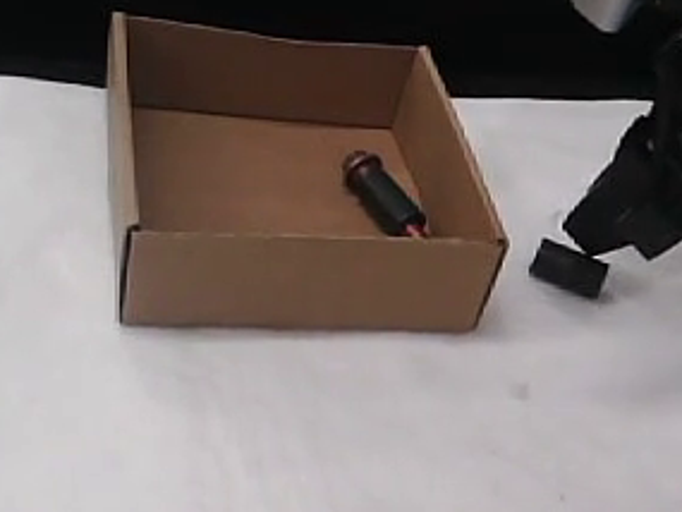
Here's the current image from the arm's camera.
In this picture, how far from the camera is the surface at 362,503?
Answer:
42.1 centimetres
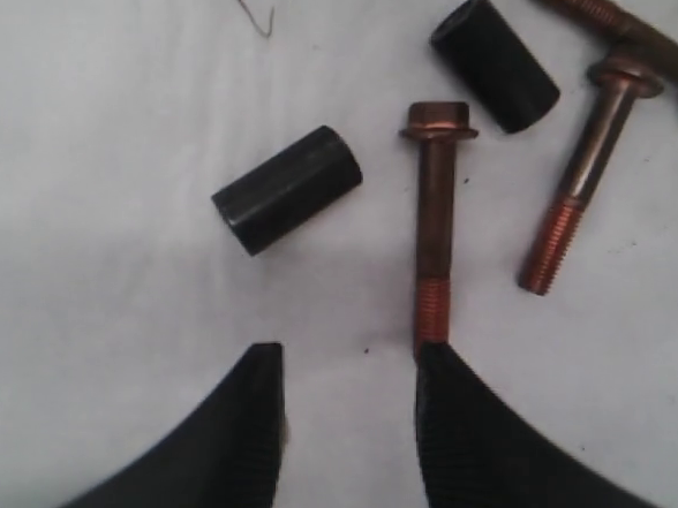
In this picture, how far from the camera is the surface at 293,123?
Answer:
14.8 centimetres
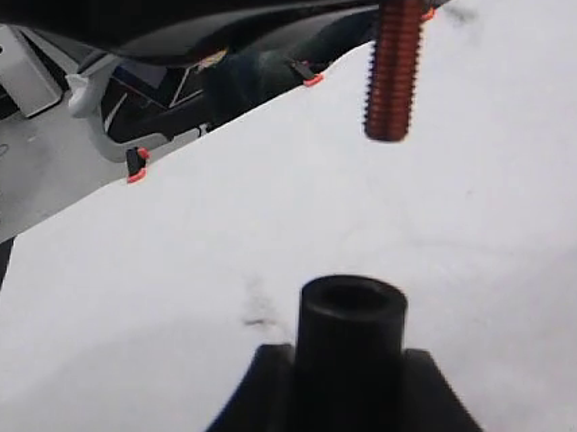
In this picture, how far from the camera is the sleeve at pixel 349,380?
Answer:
10.2 centimetres
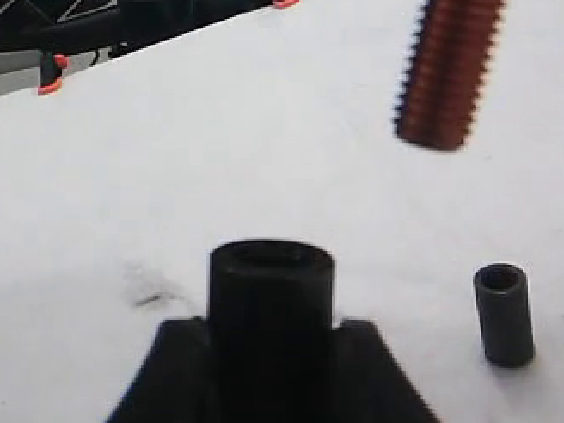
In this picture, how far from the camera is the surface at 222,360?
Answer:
11.0 centimetres
